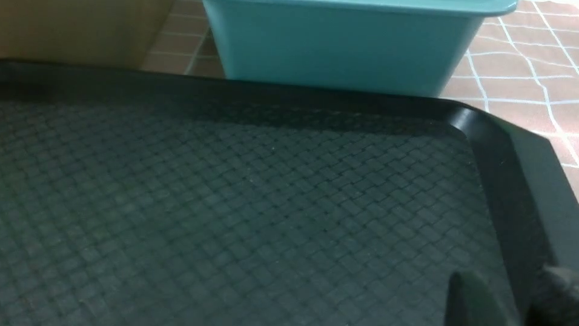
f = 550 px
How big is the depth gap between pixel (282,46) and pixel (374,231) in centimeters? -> 7.9cm
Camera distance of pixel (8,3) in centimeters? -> 38.8cm
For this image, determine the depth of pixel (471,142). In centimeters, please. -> 38.4cm
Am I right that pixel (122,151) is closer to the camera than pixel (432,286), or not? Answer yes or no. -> No
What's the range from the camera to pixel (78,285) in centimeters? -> 28.1cm
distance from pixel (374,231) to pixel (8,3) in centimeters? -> 29.3cm
